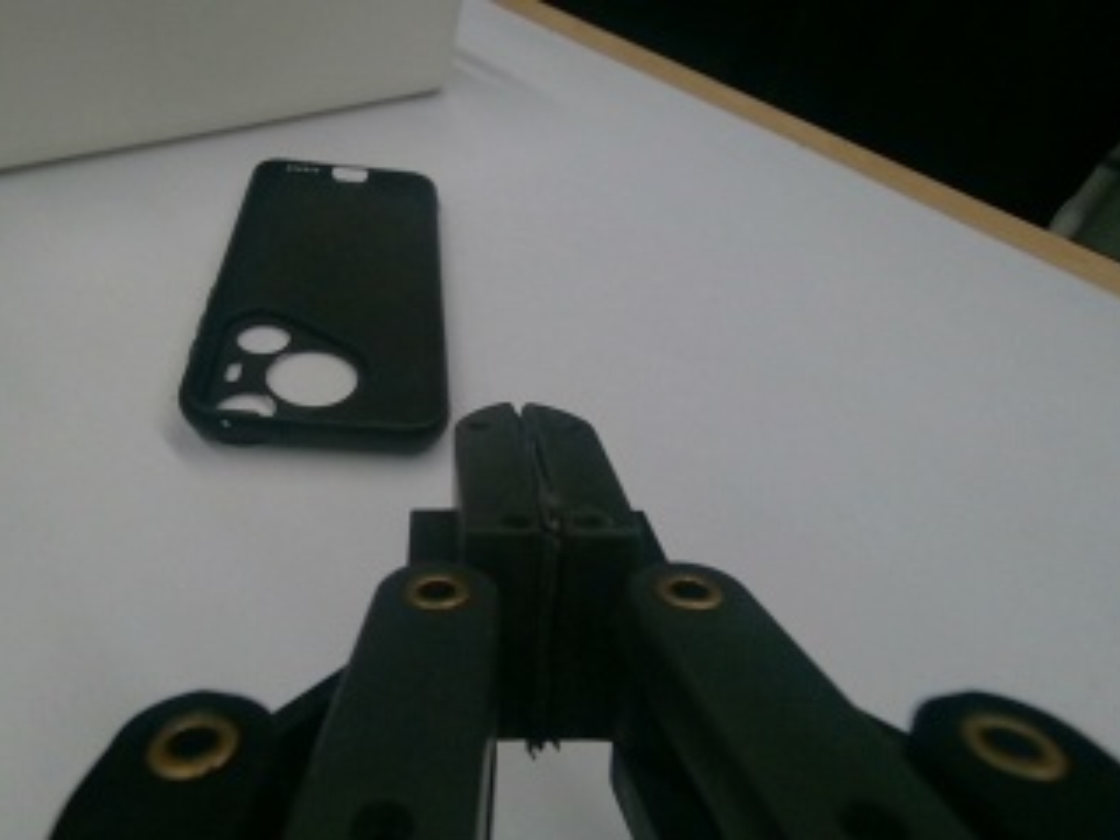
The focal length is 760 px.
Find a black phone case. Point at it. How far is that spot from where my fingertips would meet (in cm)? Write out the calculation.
Where the fingertips would meet: at (513, 464), depth ≈ 11.2 cm
Black phone case: at (327, 274), depth ≈ 28.2 cm
Forward = object depth − fingertip depth = 28.2 − 11.2 = 17.0 cm
Right of the fingertips ≈ -5.6 cm
Down from the fingertips ≈ -6.0 cm
Straight-line distance = √(forward² + right² + down²) = √(17.0² + (-5.6)² + (-6.0)²) = 18.9 cm
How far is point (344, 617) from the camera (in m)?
0.186
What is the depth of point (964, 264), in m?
0.362
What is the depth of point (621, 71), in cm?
49.2
